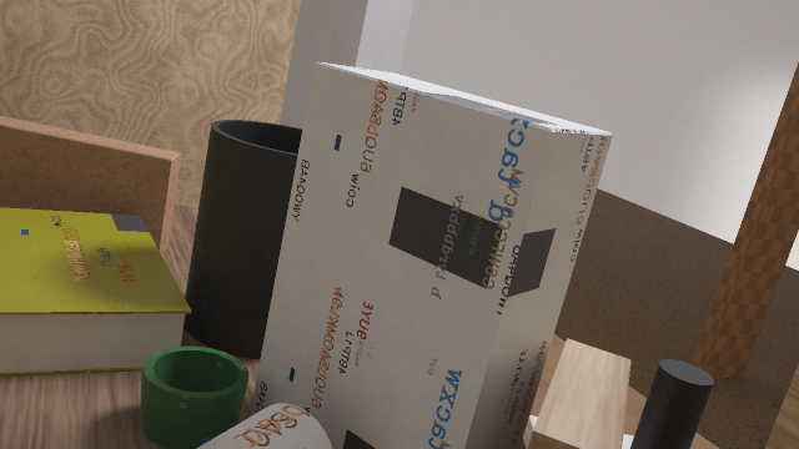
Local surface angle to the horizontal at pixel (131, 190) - 90 degrees
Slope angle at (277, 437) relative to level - 15 degrees
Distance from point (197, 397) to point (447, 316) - 4 inches
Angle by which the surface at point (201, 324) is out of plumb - 0 degrees
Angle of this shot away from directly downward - 75 degrees
